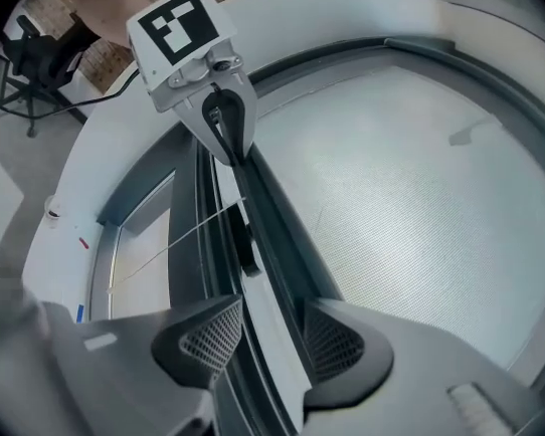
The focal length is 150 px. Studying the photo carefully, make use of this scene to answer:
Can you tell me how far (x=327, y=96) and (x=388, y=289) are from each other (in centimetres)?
46.4

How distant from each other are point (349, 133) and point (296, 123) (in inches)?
5.26

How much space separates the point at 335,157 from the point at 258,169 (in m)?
0.158

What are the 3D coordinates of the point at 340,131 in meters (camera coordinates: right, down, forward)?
(0.134, -0.174, 0.263)

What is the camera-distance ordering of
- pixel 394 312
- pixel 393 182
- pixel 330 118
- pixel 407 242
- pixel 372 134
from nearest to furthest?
pixel 394 312 → pixel 407 242 → pixel 393 182 → pixel 372 134 → pixel 330 118

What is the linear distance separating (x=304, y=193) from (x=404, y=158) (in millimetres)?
180

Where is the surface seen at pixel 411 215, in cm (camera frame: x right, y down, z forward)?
(18.2, -0.4, 15.6)

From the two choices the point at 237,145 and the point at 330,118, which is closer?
the point at 237,145

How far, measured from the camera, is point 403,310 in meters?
0.119

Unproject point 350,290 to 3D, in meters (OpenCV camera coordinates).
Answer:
(0.090, 0.084, 0.152)

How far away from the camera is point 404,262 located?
140 mm

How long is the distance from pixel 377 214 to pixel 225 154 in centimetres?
20.4

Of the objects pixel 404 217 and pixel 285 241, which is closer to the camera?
pixel 285 241

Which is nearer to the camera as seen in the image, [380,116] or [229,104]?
[229,104]

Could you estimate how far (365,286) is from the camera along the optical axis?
0.484 ft

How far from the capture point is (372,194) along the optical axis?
0.189 m

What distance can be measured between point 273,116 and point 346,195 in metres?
0.330

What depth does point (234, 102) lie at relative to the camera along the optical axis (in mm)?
159

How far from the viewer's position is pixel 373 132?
0.764ft

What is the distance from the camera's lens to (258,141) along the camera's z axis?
345 mm

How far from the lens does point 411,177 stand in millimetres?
174

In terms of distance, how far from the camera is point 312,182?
0.235 meters

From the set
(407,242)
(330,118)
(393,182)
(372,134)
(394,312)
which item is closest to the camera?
(394,312)
